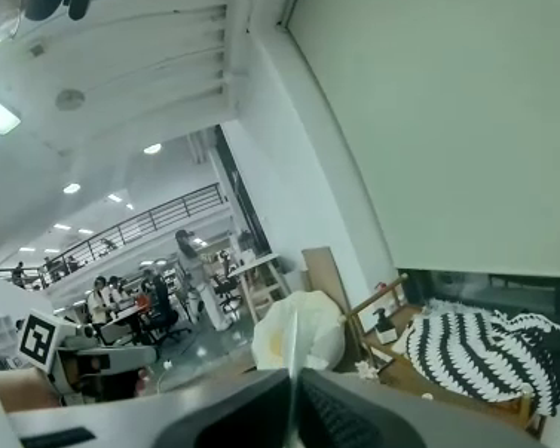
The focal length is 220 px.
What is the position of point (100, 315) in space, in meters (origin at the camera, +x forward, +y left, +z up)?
(3.168, 3.174, -1.449)

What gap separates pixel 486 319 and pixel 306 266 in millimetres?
1718

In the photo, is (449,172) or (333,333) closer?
(449,172)

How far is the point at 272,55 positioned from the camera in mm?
1360

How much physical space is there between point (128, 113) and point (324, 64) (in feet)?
6.38

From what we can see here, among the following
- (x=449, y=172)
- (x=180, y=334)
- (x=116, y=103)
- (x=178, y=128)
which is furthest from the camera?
(x=180, y=334)

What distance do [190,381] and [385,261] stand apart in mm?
2160

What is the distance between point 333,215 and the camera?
1.36 meters

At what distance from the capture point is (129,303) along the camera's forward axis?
3.45m

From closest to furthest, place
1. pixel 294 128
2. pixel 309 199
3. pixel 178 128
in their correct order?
1. pixel 294 128
2. pixel 309 199
3. pixel 178 128

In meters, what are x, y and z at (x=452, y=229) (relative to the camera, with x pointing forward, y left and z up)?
(0.817, -0.739, 0.001)

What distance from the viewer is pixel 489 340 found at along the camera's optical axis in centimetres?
42.0

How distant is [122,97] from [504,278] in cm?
338.9

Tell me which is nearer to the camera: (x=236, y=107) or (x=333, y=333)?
(x=333, y=333)

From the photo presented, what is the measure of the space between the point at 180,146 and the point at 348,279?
246.29 inches

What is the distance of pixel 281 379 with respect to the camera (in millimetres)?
87

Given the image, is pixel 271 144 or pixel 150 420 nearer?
pixel 150 420

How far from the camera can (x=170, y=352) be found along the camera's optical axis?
281.8cm

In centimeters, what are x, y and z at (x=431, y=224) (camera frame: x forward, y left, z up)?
(92.1, -70.3, 1.7)

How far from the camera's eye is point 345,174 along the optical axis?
1312 mm

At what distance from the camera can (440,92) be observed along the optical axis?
0.68 meters

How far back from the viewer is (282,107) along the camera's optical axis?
1464 mm

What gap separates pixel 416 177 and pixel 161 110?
2515 mm
